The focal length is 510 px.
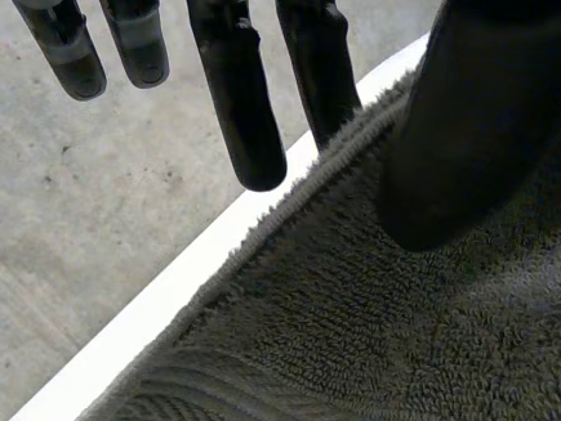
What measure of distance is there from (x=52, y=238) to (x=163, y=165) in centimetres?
15.4

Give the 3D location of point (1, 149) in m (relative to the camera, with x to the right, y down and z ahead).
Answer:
(-0.277, -0.060, 0.513)

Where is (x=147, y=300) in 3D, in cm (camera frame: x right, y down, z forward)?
(-13.0, 8.9, 50.0)

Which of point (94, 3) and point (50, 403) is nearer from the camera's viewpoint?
point (50, 403)

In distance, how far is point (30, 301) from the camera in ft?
1.616

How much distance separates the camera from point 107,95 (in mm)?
592

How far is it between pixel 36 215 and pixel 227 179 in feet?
0.757

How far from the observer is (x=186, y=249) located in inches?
23.27

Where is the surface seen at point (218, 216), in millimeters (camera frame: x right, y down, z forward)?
(-76, 8, 632)

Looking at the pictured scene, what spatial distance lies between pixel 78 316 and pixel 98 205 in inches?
4.71

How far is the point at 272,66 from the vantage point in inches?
29.67

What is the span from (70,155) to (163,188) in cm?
10.7

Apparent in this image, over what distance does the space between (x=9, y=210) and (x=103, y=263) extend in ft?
0.340

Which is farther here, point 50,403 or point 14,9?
point 14,9

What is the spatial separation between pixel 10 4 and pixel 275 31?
14.06 inches

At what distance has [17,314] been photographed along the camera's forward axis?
1.586ft

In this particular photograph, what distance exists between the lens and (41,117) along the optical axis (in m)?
0.544

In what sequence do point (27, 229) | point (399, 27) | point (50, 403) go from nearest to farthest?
point (50, 403) < point (27, 229) < point (399, 27)

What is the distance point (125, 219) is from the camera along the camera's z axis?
567 millimetres

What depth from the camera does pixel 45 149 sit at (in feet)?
1.763

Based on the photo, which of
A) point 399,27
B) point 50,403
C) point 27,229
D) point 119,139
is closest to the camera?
point 50,403

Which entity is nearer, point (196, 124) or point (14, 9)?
point (14, 9)

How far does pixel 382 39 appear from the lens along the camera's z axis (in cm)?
92.2
